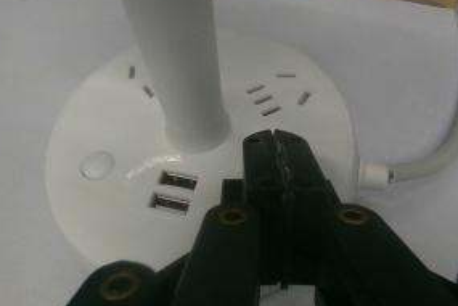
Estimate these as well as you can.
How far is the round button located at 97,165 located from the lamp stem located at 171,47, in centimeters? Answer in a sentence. distance from the round button located at 97,165 to the lamp stem located at 171,47 is roughly 5.7 cm
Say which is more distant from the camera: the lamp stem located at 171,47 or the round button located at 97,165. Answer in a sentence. Of the two, the lamp stem located at 171,47 and the round button located at 97,165, the farther is the round button.
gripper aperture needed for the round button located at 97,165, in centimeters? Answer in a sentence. For the round button located at 97,165, the width is 1.2 cm.
